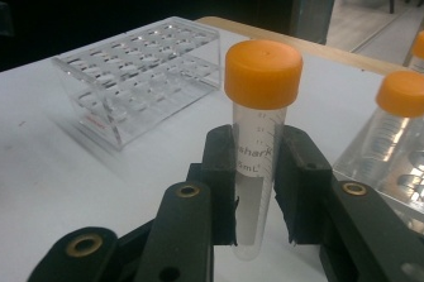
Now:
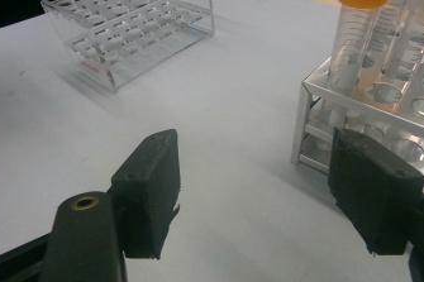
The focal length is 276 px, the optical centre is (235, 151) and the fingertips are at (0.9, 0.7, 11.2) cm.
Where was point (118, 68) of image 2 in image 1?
[125, 125]
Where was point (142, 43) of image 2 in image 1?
[151, 100]
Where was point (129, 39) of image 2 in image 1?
[137, 95]
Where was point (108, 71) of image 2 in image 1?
[114, 127]
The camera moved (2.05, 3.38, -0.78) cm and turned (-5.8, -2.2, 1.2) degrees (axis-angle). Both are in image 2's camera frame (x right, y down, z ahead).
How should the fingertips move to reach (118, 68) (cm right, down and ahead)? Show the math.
Same point in image 1: (125, 125)
Lens distortion: small
With the camera's turn undone = (125, 125) rotated by (5.8, 2.2, -1.2) degrees = (135, 99)
Disparity in y = 99 - 68 = 31 px
Pixels from centre = 99 - 151 = -52 px
Depth = (focal length × move down - pixels from centre × move ahead) / disparity = (276 × 3.38 - (-52) × (-0.78)) / 31 = (932.88 - 40.56) / 31 = 892.32 / 31 = 28.8 cm
Right of the camera = (x - centre x) × depth / focal length = (118 - 235) × 28.8 / 276 = -12.2 cm
Down from the camera = (y - centre y) × depth / focal length = (68 - 151) × 28.8 / 276 = -8.7 cm
From the fingertips = (right, down, depth) - fingertips = (-12.2, -8.7, 28.8) - (0.9, 0.7, 11.2) = (-13.1, -9.4, 17.6) cm
Between the fingers? no
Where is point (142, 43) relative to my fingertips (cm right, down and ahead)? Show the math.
Same point in image 1: (151, 100)
Lens distortion: small
With the camera's turn undone = (151, 100) rotated by (5.8, 2.2, -1.2) degrees = (159, 73)
Disparity in y = 73 - 43 = 30 px
Pixels from centre = 73 - 151 = -78 px
Depth = (focal length × move down - pixels from centre × move ahead) / disparity = (276 × 3.38 - (-78) × (-0.78)) / 30 = (932.88 - 60.84) / 30 = 872.04 / 30 = 29.1 cm
Right of the camera = (x - centre x) × depth / focal length = (142 - 235) × 29.1 / 276 = -9.8 cm
Down from the camera = (y - centre y) × depth / focal length = (43 - 151) × 29.1 / 276 = -11.4 cm
From the fingertips = (right, down, depth) - fingertips = (-9.8, -11.4, 29.1) - (0.9, 0.7, 11.2) = (-10.7, -12.1, 17.9) cm
Between the fingers? no
